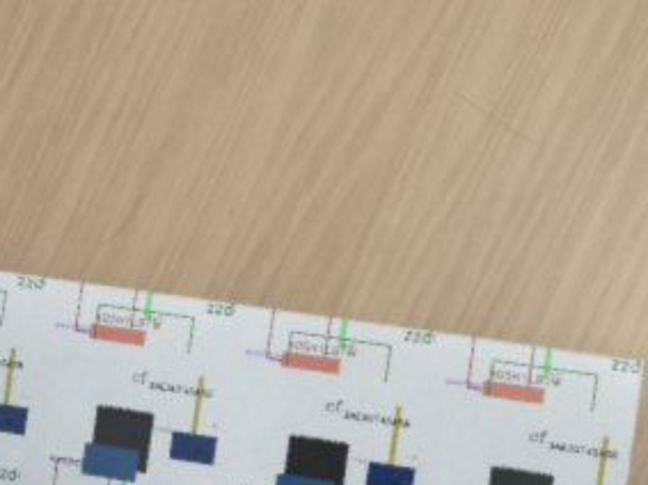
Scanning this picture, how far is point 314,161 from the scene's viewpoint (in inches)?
9.09

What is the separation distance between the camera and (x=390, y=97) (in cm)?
23.3

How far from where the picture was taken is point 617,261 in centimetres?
22.1

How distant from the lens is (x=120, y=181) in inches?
9.18

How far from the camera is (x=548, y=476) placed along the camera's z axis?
17.1 centimetres

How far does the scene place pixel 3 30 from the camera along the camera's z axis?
0.24 metres

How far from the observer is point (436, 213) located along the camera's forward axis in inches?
8.91
